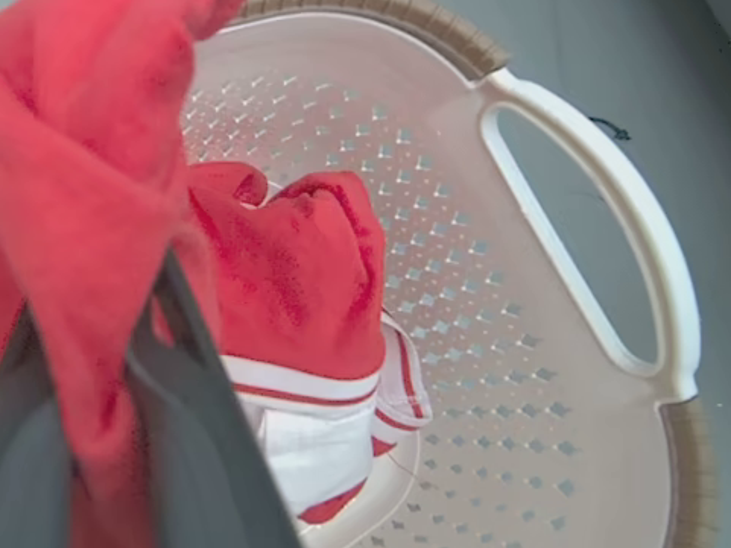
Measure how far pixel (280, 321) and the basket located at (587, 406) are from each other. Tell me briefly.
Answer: I'd say 4.1 inches.
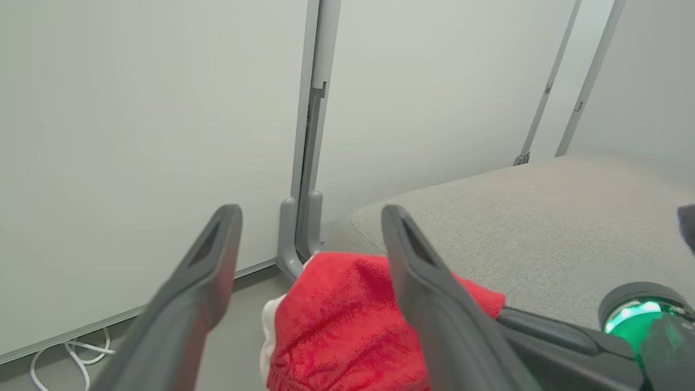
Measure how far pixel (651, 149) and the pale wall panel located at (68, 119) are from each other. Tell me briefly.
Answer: I'd say 60.9 inches.
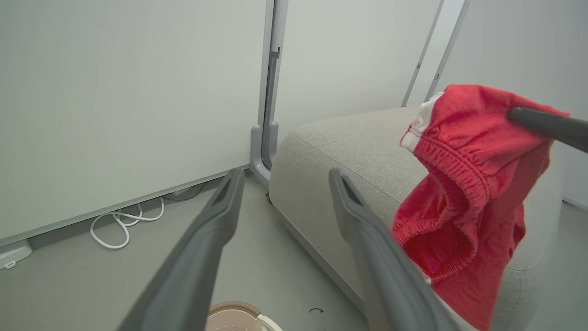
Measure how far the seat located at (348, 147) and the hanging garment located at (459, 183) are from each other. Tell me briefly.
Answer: I'd say 13.1 inches.
